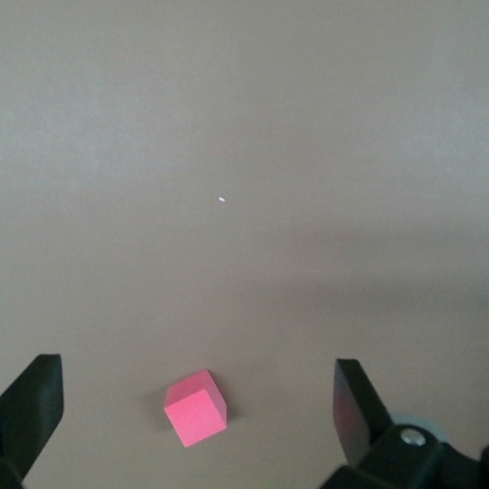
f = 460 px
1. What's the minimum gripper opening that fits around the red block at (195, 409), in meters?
0.075
